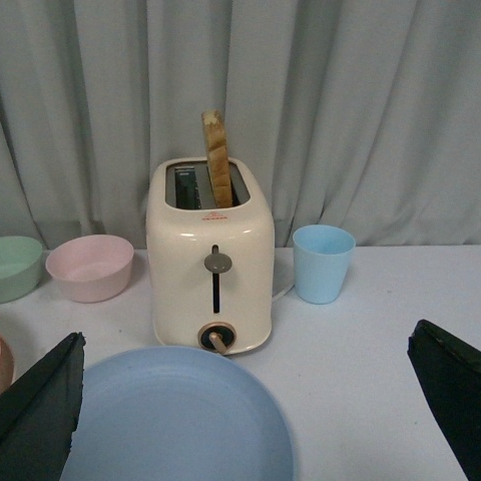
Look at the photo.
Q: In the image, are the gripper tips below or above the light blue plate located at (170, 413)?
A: above
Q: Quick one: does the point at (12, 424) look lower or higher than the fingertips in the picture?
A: lower
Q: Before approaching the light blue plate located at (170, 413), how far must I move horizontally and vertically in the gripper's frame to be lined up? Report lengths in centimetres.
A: 3.5 cm left and 25.3 cm down
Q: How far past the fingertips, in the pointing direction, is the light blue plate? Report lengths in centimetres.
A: 16.8 cm
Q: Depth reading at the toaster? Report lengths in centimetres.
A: 35.9 cm
